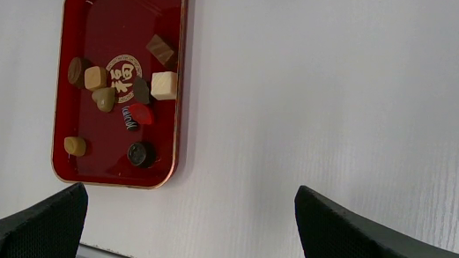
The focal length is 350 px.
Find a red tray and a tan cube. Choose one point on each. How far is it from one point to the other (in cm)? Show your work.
Red tray: at (115, 11), depth: about 39.9 cm
Tan cube: at (164, 81), depth: about 34.4 cm
Difference in the image plane: about 11.2 cm
Depth difference = 39.9 - 34.4 = 5.5 cm
Distance = sqrt(difference in the image plane^2 + depth difference^2) = sqrt(11.2^2 + 5.5^2) = 12.5 cm
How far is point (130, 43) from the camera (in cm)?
38.6
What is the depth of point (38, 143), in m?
0.443
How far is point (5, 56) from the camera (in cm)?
48.6
